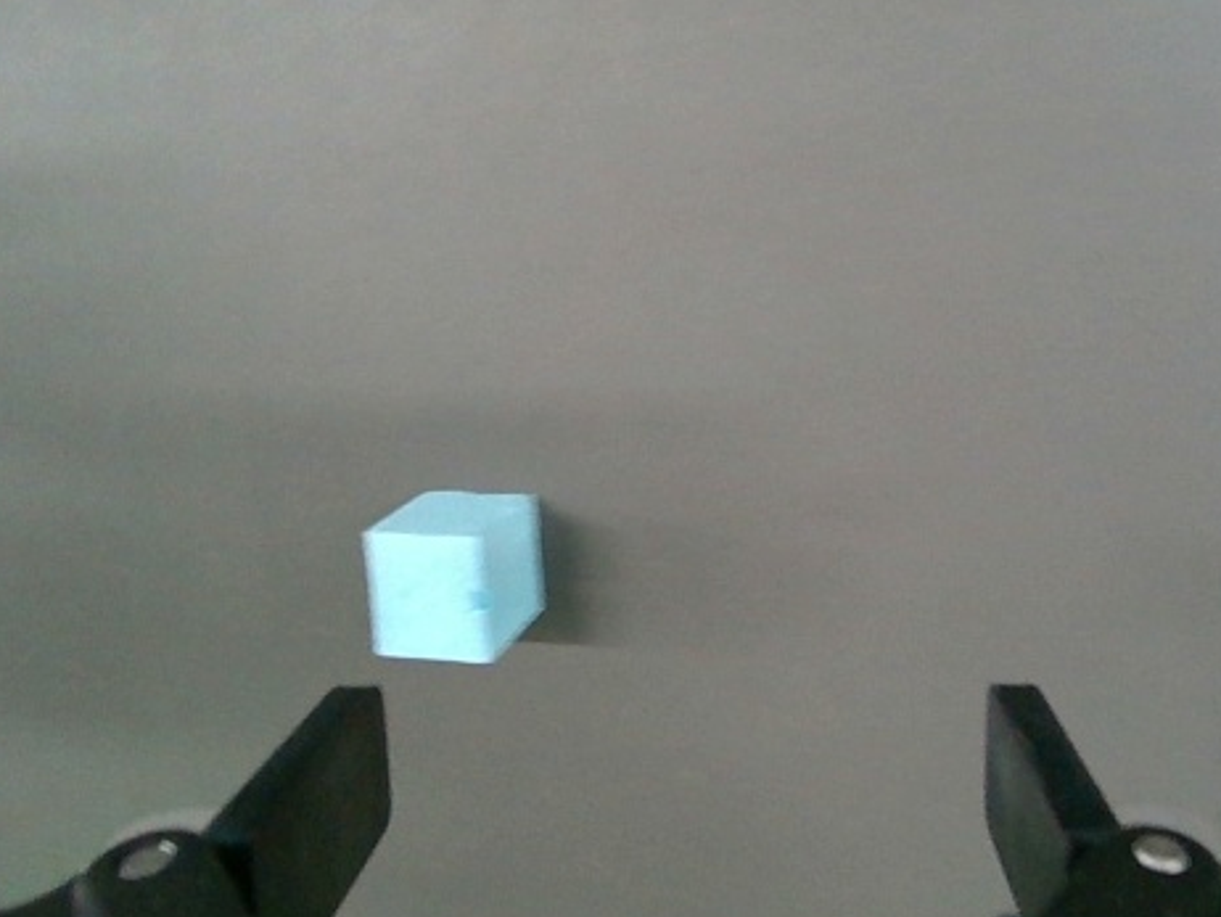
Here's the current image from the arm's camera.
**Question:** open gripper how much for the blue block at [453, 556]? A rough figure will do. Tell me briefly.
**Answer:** Around 8 centimetres across.

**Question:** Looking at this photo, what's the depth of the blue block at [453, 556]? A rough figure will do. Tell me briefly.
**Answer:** 45 centimetres.

